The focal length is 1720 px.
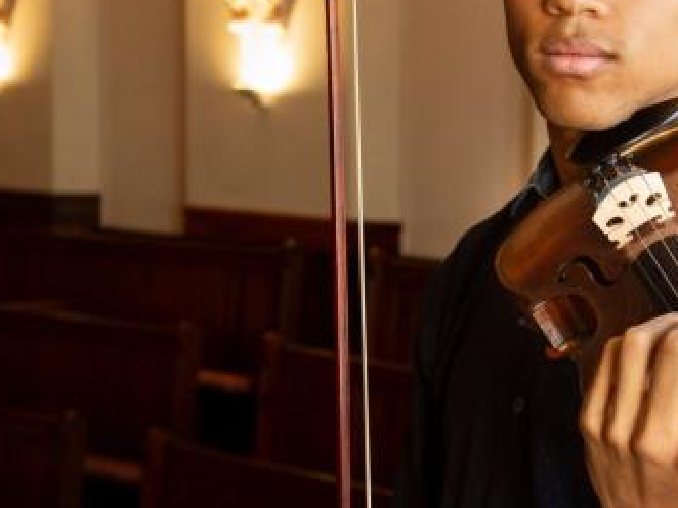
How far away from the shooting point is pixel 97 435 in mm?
6640

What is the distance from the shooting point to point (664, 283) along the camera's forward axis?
0.99m

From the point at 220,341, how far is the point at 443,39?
88.5 inches

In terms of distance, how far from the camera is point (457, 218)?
9465mm

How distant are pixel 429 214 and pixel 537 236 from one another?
8601 millimetres

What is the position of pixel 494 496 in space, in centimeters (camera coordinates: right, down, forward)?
(11, 17, 117)

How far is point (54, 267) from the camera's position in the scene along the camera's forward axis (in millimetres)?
9506

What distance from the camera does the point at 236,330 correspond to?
8.47 metres

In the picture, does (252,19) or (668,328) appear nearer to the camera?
(668,328)

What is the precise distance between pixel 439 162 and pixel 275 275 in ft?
5.29

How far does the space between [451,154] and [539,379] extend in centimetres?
837

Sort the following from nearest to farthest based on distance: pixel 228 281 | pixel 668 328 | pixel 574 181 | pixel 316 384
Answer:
1. pixel 668 328
2. pixel 574 181
3. pixel 316 384
4. pixel 228 281

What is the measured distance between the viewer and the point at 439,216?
31.4 ft

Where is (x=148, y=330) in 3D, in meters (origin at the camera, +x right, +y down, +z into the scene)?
(-0.71, 0.29, 6.52)

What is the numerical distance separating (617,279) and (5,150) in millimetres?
11201

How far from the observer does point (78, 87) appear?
37.9 ft

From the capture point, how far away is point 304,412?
544 centimetres

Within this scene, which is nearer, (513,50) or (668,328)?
(668,328)

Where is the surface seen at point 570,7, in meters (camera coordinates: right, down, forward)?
(0.15, -0.16, 1.10)

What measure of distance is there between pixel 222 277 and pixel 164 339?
218 cm

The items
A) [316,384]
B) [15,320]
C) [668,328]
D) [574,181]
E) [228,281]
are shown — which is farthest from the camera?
[228,281]

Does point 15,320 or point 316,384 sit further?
point 15,320

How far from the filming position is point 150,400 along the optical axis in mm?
6475
